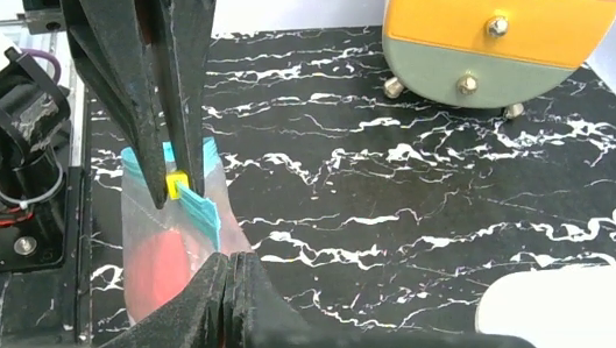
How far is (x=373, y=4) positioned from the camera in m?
0.79

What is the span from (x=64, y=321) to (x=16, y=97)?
19.4cm

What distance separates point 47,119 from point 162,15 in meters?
0.29

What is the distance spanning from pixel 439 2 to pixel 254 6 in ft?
1.00

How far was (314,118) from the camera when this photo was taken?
24.65 inches

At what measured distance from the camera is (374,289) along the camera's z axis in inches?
18.86

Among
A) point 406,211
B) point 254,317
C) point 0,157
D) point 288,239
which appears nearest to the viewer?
point 254,317

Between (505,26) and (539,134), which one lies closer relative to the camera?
(505,26)

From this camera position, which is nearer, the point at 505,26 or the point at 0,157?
the point at 0,157

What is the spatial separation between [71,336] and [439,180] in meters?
0.41

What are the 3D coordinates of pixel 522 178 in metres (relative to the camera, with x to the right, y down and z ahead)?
(0.244, 0.007, 0.606)

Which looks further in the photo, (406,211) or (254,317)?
(406,211)

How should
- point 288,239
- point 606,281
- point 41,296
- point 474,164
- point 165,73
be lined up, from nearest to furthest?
1. point 165,73
2. point 606,281
3. point 41,296
4. point 288,239
5. point 474,164

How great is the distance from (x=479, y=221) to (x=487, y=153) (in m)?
0.11

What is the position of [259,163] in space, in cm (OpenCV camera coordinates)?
(-5.6, -1.1, 56.5)

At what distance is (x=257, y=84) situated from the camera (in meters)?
0.65

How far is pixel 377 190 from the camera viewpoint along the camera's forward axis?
0.56 meters

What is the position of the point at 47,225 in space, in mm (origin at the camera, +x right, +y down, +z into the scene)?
(-252, 49, 461)

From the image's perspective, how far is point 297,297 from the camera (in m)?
0.46

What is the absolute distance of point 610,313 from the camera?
1.073ft

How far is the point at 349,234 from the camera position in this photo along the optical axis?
1.698 ft

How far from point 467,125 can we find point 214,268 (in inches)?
22.97

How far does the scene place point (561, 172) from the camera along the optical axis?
624 mm
